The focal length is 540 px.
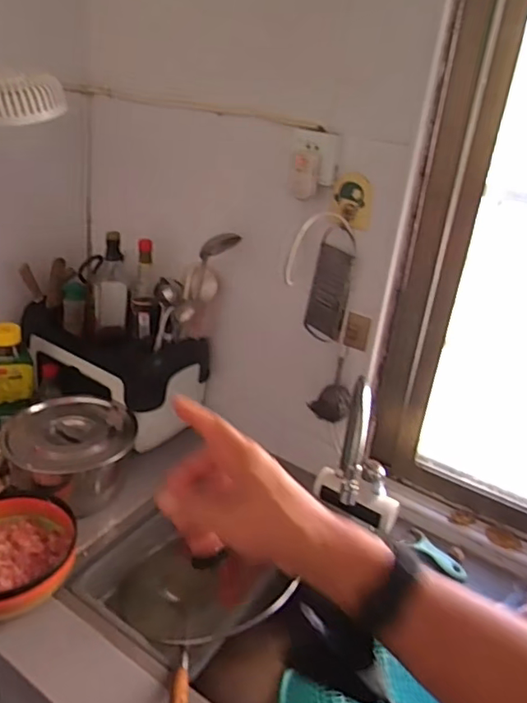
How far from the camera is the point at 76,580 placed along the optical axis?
889mm

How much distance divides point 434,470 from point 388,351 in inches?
9.65

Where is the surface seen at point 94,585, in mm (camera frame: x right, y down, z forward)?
(-283, 392, 953)

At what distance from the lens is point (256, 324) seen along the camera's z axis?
1122 mm

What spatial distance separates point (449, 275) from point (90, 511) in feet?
2.48

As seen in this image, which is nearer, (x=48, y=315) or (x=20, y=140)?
(x=20, y=140)

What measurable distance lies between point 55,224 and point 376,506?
90.7 centimetres

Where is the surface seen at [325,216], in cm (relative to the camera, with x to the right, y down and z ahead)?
(11.3, -24.4, 94.4)

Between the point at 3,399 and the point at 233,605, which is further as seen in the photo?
the point at 3,399

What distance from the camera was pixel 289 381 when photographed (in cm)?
109.9

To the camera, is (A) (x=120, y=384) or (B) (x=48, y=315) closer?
(A) (x=120, y=384)

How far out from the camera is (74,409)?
111.1 centimetres

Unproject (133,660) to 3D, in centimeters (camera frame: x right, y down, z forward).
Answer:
(-17.6, 42.0, 78.1)

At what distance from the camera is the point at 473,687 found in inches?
13.50

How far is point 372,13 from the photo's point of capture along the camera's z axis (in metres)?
0.81

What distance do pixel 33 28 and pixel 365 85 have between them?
755 millimetres

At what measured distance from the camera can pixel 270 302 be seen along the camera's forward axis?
1084mm

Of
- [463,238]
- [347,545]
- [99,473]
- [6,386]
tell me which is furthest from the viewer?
[6,386]

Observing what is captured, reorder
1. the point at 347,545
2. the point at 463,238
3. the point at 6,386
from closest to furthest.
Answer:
the point at 347,545 → the point at 463,238 → the point at 6,386

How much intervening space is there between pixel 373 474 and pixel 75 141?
941 mm

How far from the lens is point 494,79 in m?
0.76

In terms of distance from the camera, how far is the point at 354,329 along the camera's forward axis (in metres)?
0.98

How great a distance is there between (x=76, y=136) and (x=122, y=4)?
288 millimetres
